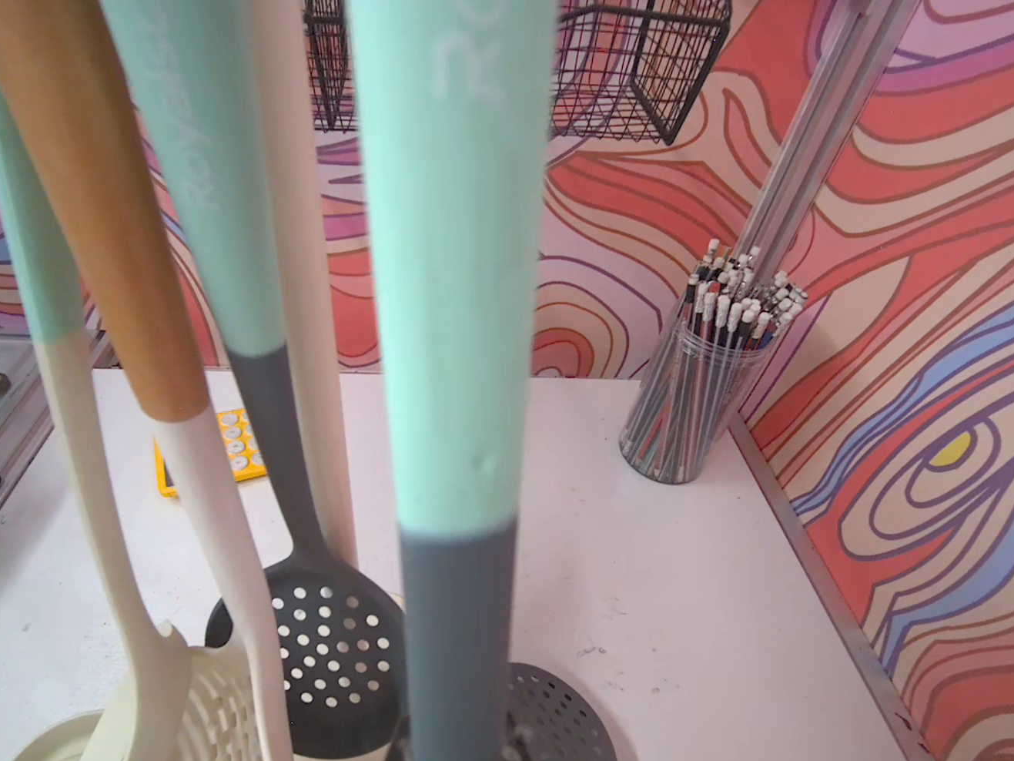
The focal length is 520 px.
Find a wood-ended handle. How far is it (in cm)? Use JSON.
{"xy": [41, 28], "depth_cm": 7.8}
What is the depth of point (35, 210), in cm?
10.2
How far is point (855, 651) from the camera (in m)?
0.419
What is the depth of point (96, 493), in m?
0.138
